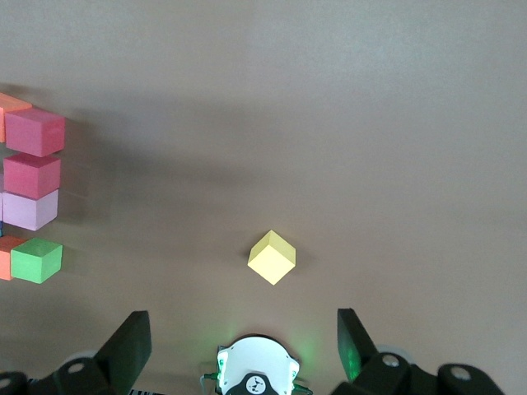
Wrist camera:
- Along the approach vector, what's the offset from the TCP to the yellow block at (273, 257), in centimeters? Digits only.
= 39.4
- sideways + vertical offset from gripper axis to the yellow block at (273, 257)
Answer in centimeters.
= 2.9 right; 9.0 down
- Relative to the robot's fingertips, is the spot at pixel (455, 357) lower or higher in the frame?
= lower
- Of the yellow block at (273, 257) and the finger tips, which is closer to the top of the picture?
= the yellow block at (273, 257)
